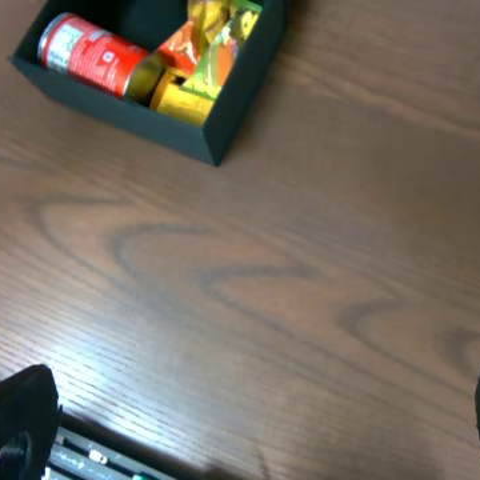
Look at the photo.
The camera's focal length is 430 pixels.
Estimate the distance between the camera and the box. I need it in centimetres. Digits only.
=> 39.2
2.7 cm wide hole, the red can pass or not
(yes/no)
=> No
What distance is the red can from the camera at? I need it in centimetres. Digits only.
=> 39.2
